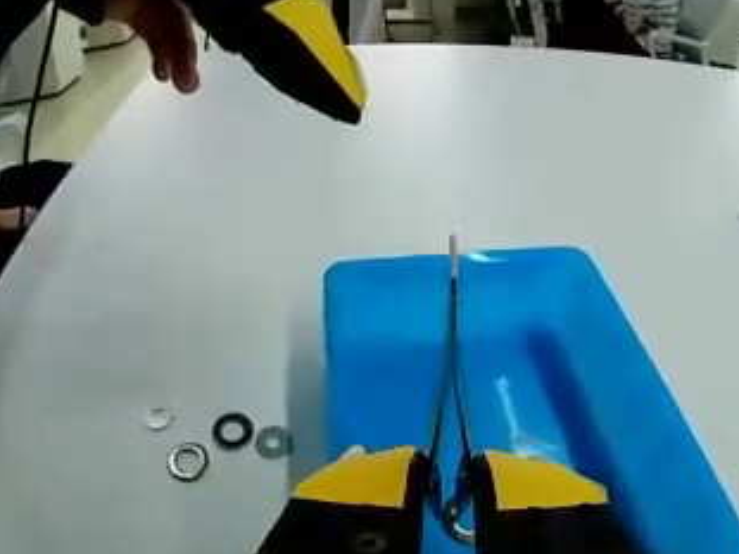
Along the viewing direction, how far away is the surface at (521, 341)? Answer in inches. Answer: approx. 9.6 inches
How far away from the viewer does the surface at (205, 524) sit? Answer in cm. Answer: approx. 17.9 centimetres
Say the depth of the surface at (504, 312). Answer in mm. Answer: approx. 239 millimetres
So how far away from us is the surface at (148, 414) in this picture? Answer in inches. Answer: approx. 8.6 inches
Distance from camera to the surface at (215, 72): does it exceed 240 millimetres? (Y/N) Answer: Y
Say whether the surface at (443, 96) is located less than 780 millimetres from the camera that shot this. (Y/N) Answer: Y
